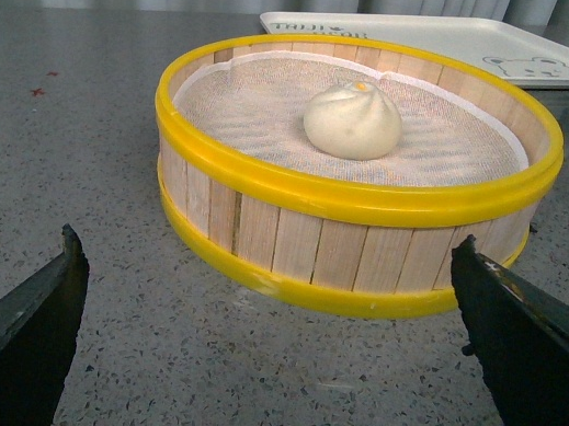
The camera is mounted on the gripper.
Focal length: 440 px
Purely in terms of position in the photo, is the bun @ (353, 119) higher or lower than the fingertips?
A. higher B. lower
A

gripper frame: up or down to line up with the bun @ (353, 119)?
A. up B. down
B

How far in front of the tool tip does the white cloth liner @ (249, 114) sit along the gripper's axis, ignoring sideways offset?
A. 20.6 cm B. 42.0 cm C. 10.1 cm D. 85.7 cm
A

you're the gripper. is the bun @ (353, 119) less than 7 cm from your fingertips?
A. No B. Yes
A

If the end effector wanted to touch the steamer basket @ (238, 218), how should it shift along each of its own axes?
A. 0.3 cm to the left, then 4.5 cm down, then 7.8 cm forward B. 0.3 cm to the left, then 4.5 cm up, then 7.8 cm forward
A

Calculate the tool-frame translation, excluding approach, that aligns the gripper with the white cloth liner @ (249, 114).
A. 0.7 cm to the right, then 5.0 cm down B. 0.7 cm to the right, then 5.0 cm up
A

